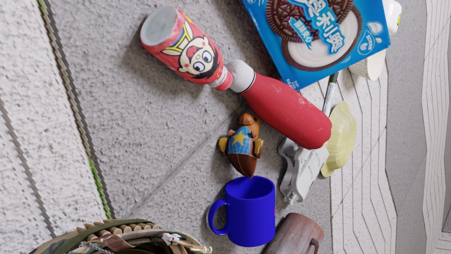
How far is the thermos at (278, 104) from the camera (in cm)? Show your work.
Opposite edges: (225, 64), (329, 139)
Physical span across the view ≈ 20.8 cm
Span in pixels = sqrt((329 - 225)^2 + (139 - 64)^2) = 128 px
Focal length ≈ 400 px
Depth = focal length * physical span / span in pixels = 400 * 20.8 / 128 = 65.0 cm
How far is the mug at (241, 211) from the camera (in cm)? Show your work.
Opposite edges: (242, 176), (242, 246)
Physical span across the view ≈ 11.3 cm
Span in pixels = 246 - 176 = 70 px
Depth = focal length * physical span / span in pixels = 400 * 11.3 / 70 = 64.6 cm
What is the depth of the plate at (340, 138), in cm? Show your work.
Opposite edges: (342, 100), (328, 177)
Physical span across the view ≈ 18.2 cm
Span in pixels = sqrt((342 - 328)^2 + (177 - 100)^2) = 78 px
Depth = focal length * physical span / span in pixels = 400 * 18.2 / 78 = 93.3 cm
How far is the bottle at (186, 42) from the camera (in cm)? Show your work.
Opposite edges: (148, 16), (228, 88)
Physical span across the view ≈ 13.5 cm
Span in pixels = sqrt((228 - 148)^2 + (88 - 16)^2) = 108 px
Depth = focal length * physical span / span in pixels = 400 * 13.5 / 108 = 50.0 cm
